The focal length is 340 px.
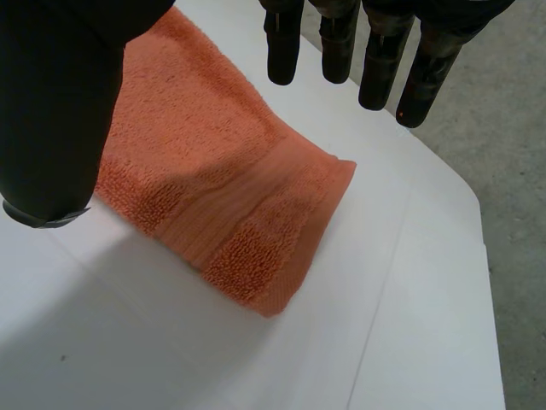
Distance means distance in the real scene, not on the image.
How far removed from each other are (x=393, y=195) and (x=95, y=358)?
32.4cm

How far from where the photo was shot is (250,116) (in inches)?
11.86

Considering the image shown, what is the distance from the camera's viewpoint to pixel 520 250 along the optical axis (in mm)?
589

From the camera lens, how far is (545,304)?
61.2 cm

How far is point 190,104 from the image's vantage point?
0.889 feet

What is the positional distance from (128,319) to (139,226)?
51 mm

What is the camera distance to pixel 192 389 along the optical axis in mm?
148

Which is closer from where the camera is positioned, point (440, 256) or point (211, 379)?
point (211, 379)

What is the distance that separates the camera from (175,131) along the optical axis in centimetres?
24.3

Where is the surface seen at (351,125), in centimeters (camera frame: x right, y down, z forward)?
(10.5, -9.9, 43.7)

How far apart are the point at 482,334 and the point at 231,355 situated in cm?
24.8

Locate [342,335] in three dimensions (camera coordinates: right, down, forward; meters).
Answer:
(0.046, 0.084, 0.211)

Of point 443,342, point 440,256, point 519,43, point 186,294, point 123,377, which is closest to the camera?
point 123,377

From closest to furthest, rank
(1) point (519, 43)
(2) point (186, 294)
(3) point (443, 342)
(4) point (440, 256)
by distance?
(2) point (186, 294) < (3) point (443, 342) < (4) point (440, 256) < (1) point (519, 43)

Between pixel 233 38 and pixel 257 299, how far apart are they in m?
0.34

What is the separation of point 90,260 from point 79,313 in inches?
1.01

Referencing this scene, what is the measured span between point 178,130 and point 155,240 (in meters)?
0.10

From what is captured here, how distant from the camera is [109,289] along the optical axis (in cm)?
15.5

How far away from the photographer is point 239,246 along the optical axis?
206 mm

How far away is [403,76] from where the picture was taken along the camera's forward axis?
547 mm

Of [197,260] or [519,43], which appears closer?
[197,260]

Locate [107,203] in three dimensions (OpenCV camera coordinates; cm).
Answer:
(-8.8, 0.1, 18.2)

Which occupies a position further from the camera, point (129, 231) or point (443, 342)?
point (443, 342)
